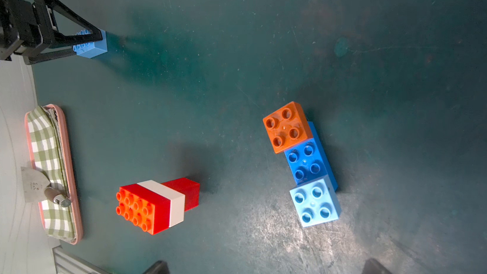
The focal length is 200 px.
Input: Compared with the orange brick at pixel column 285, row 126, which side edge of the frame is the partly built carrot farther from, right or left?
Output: right
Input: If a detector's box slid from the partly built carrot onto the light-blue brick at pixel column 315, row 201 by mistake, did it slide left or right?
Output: right
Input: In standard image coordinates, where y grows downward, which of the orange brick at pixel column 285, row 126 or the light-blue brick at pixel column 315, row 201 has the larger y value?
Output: the light-blue brick
